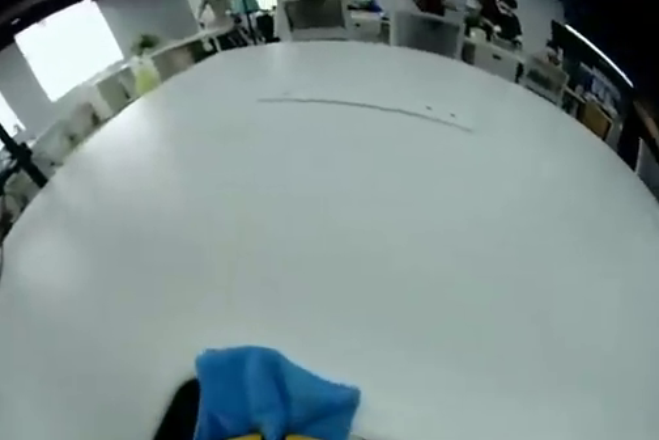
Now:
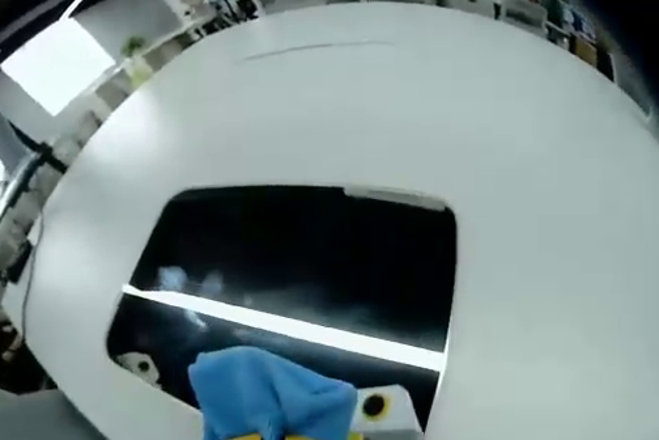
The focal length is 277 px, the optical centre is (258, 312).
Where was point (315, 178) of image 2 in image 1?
[419, 430]
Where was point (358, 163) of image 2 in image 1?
[470, 407]
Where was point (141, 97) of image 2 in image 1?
[142, 111]
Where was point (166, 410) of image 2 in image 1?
out of view
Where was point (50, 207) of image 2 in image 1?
[14, 242]
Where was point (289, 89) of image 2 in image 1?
[367, 192]
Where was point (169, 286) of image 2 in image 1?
out of view
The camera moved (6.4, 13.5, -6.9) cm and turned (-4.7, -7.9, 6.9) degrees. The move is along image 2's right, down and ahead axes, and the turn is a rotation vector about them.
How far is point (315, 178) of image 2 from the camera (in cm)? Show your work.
Match in image 1: (419, 430)
Lens distortion: too large to triangulate
Depth ≈ 17.7 cm
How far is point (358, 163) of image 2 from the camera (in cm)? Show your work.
Match in image 1: (470, 407)
Lens distortion: too large to triangulate
Depth ≈ 16.8 cm
